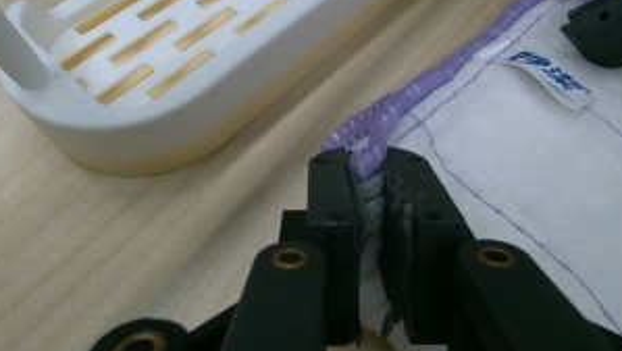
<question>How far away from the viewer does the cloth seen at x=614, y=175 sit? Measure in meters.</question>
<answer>0.099 meters.</answer>
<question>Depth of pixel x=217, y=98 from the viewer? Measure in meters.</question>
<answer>0.115 meters.</answer>
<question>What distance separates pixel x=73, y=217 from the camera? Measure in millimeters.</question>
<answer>121 millimeters.</answer>
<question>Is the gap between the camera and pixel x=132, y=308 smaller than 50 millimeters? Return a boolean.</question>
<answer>False</answer>
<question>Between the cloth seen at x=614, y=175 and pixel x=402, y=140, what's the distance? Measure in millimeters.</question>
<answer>48 millimeters.</answer>
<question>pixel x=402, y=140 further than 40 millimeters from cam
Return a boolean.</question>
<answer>True</answer>
